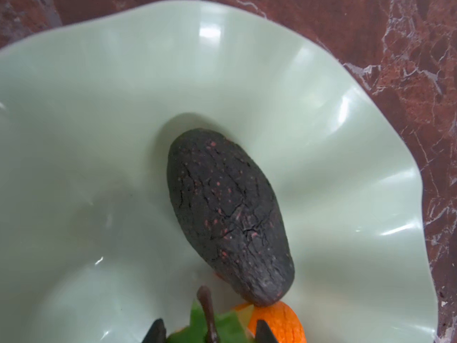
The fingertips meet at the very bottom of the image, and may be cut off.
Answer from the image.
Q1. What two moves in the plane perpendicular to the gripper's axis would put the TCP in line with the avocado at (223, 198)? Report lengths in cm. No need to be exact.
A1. right 1 cm, then up 4 cm

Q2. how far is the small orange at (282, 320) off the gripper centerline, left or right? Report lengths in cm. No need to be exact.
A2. right 4 cm

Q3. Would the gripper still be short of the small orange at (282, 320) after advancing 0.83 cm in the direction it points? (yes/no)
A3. yes

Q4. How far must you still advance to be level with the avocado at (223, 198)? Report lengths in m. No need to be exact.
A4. ~0.03 m

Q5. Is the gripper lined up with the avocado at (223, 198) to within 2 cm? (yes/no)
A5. no

